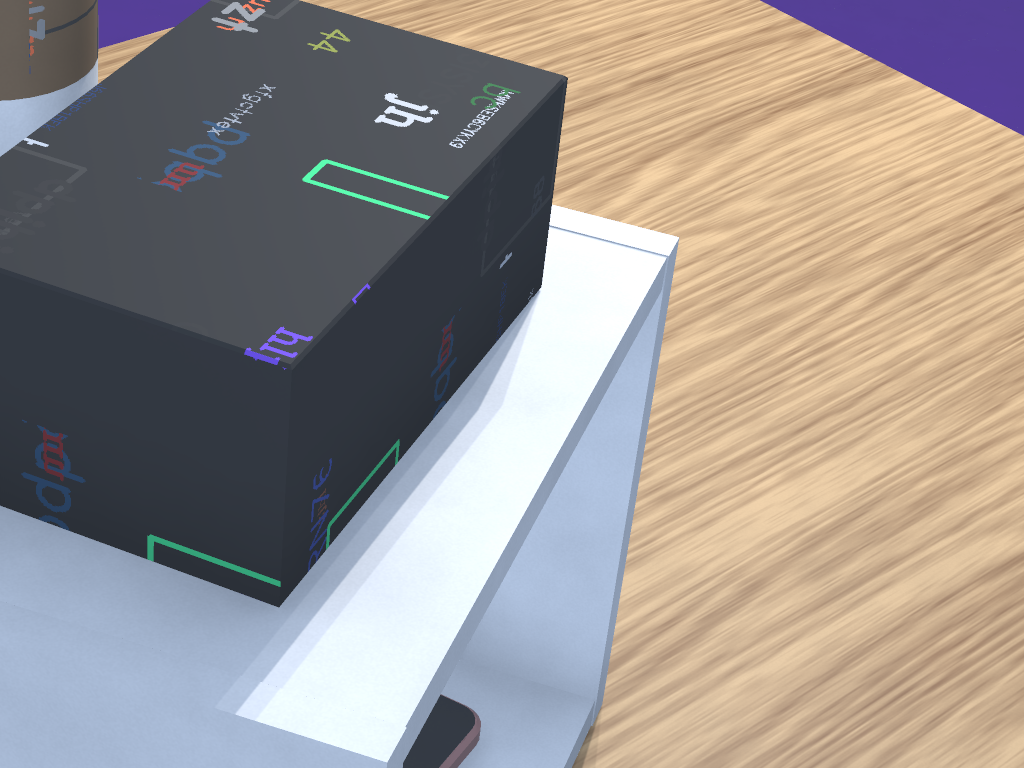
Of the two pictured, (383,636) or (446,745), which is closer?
(383,636)

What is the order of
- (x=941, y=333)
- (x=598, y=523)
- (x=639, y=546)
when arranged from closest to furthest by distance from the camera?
(x=598, y=523) → (x=639, y=546) → (x=941, y=333)

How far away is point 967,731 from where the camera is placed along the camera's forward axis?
2.587 feet

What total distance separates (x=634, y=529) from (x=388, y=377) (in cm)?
33.2

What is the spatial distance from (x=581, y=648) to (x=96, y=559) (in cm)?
25.9

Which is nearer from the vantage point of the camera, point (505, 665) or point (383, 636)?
point (383, 636)

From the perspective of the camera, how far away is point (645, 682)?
0.793m

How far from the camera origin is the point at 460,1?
1220 millimetres

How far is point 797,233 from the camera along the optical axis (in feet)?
3.462

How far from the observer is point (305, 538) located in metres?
0.524

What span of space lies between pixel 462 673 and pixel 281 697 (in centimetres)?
27.6

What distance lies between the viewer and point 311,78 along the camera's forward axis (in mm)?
590

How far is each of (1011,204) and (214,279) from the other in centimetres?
66.8

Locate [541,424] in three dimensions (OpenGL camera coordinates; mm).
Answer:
(8, -10, -591)

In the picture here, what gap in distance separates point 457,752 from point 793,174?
0.458 metres

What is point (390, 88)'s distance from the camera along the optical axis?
59.0 centimetres

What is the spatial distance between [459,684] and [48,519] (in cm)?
25.5

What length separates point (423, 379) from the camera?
569 millimetres

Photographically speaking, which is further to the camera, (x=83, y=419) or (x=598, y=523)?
(x=598, y=523)

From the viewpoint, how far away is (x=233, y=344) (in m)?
0.488

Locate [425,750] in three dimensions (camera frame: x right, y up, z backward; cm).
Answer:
(-2.7, -11.6, -72.6)

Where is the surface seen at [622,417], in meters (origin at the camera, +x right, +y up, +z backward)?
(0.034, -0.010, -0.701)

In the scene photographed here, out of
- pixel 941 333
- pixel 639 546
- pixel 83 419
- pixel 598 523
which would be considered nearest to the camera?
pixel 83 419
